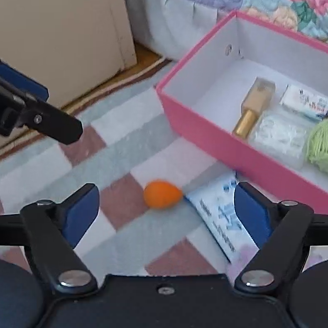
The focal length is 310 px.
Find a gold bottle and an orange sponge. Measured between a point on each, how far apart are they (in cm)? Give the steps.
Gold bottle: at (253, 108), depth ≈ 45.1 cm
Orange sponge: at (162, 194), depth ≈ 39.3 cm
Offset in the image plane ≈ 17.6 cm
Depth offset = 45.1 - 39.3 = 5.8 cm
Total distance = √(offset in the image plane² + depth offset²) = √(17.6² + 5.8²) = 18.5 cm
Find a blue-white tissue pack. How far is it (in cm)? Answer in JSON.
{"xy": [221, 216], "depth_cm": 37.8}
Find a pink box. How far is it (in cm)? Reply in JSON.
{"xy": [203, 130], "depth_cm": 40.1}
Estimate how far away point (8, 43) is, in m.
0.417
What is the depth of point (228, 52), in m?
0.522
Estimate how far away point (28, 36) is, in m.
0.434
